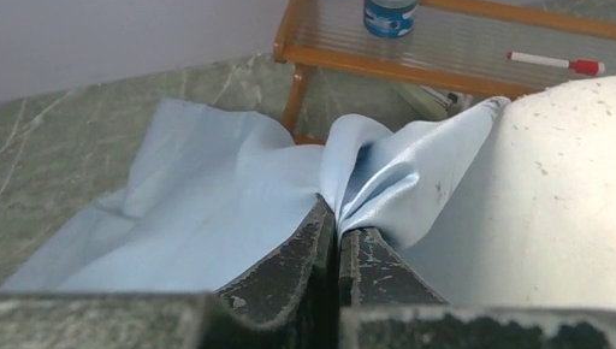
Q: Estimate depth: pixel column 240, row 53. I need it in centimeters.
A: around 79.7 cm
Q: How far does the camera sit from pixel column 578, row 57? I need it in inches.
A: around 22.8 in
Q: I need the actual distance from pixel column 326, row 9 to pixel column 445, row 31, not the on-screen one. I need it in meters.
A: around 0.153 m
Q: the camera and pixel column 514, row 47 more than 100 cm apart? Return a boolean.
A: false
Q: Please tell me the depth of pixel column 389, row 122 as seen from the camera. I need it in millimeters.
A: around 732 mm
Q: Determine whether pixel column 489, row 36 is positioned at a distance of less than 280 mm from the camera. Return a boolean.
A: false
